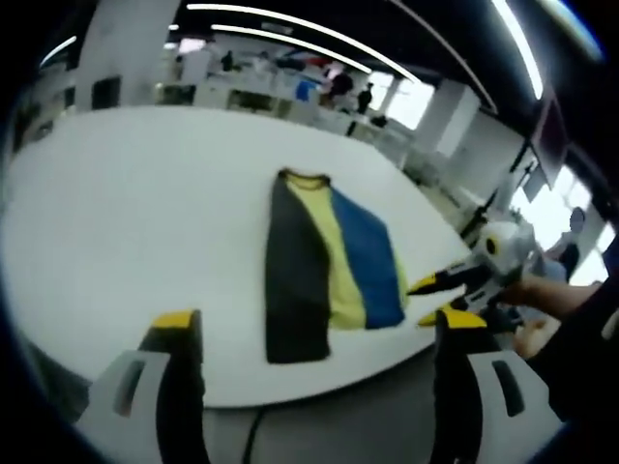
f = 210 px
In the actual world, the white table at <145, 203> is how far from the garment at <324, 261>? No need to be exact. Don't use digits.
Three hundred seventy-four millimetres

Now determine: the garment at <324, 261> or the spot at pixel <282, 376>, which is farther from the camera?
The garment at <324, 261>

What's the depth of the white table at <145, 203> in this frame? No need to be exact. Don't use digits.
Three hundred three millimetres

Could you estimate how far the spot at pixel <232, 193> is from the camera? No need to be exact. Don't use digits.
Four hundred twenty-six millimetres

